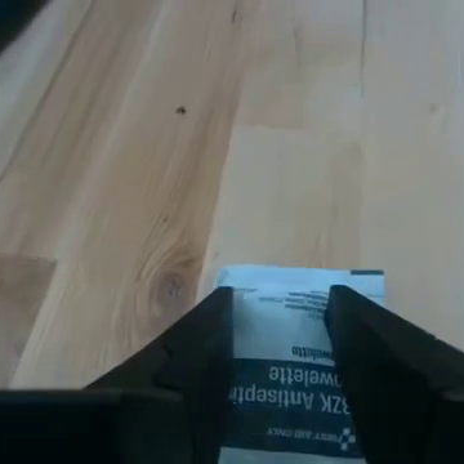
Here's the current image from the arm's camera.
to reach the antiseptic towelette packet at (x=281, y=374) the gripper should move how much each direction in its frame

0.2 centimeters to the left, 0.9 centimeters down, 1.5 centimeters back

